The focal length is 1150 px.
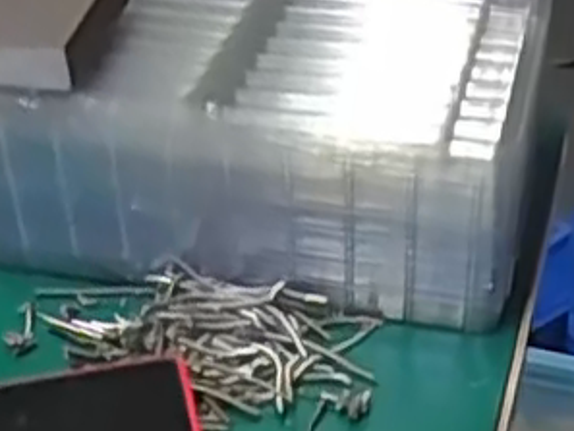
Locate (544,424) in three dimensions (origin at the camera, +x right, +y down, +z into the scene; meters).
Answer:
(0.192, 0.156, 0.858)

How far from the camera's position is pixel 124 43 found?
1.817ft

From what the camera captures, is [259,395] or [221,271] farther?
[221,271]

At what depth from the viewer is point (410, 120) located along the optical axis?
50.3 cm

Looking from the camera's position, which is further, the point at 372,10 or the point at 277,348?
the point at 372,10

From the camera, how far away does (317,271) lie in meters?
0.54

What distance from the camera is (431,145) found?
49.7 centimetres

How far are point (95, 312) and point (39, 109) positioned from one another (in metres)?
0.10

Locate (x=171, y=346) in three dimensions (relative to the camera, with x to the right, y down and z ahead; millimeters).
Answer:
(-53, 60, 521)

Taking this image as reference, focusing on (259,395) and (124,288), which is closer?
(259,395)

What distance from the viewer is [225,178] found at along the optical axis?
516 millimetres

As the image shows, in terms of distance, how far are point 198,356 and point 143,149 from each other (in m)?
0.10

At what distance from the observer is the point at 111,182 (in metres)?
0.53

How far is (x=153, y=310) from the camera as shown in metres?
0.53

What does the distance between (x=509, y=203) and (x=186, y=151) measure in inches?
5.60

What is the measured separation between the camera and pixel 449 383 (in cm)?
51.2

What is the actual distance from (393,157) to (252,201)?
0.228ft

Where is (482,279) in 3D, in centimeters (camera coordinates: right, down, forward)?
(8.7, 2.9, 51.4)

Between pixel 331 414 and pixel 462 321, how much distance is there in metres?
0.08

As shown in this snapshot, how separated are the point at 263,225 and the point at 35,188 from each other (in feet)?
0.36

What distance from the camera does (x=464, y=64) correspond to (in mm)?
536
